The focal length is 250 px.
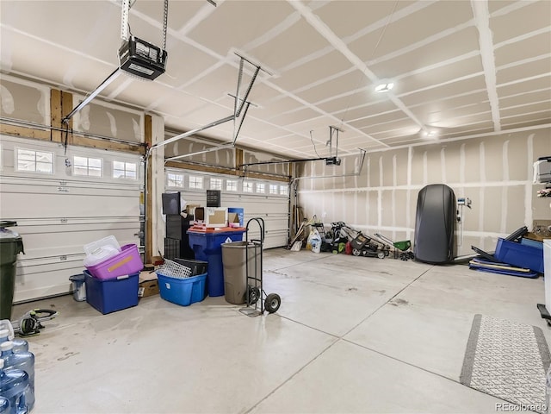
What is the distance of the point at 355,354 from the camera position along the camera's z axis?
2254mm

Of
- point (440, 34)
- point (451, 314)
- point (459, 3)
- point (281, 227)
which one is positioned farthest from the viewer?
point (281, 227)

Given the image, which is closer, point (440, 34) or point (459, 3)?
point (459, 3)

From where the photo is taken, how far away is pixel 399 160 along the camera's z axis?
23.2 feet

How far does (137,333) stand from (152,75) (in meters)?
2.48

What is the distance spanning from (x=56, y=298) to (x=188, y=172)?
134 inches

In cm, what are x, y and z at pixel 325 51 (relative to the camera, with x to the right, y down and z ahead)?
(55, -173, 278)

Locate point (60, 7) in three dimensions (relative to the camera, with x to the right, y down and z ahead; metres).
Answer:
(-1.90, -1.76, 2.21)

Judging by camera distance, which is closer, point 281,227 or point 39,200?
point 39,200

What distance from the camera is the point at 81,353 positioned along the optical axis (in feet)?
7.38

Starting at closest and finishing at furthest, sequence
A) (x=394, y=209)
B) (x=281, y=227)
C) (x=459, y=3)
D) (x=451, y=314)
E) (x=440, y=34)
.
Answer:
(x=459, y=3)
(x=440, y=34)
(x=451, y=314)
(x=394, y=209)
(x=281, y=227)

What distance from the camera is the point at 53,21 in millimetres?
2377

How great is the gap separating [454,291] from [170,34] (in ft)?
17.2

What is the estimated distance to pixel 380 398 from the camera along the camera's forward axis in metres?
1.72

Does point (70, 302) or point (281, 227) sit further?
point (281, 227)

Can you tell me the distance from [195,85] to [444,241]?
241 inches

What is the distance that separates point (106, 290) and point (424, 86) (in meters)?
5.03

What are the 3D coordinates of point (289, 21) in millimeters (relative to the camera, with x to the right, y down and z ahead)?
(133, -1734, 2344)

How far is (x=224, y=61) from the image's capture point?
2996mm

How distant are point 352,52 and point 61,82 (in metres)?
3.98

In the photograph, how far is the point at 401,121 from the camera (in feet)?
16.4

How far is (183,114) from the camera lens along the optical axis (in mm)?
4770

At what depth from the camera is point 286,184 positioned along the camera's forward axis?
8930mm
